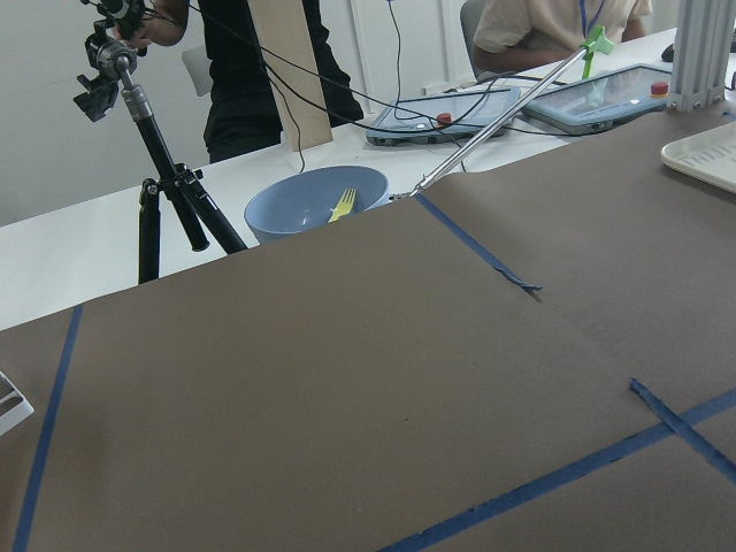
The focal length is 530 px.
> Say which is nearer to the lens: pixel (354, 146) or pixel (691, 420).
Going with pixel (691, 420).
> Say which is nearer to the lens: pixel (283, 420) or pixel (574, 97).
Going with pixel (283, 420).
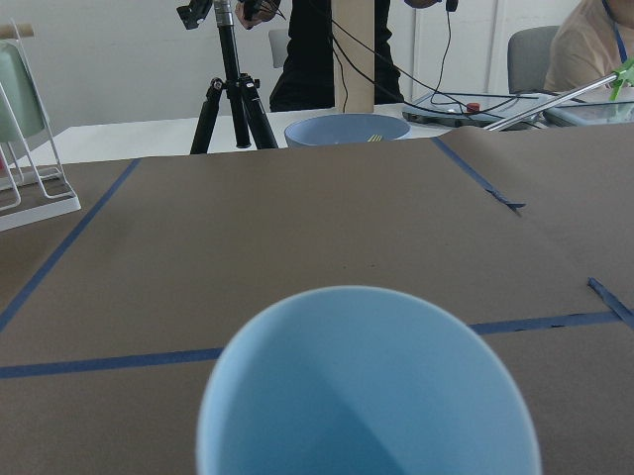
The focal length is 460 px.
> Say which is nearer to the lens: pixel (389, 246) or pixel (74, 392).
Going with pixel (74, 392).
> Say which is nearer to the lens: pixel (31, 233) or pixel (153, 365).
Going with pixel (153, 365).
